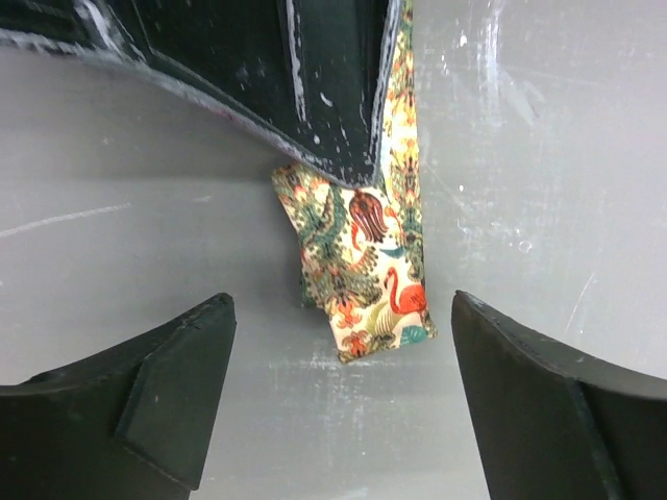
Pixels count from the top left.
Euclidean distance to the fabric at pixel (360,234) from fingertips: 3 centimetres
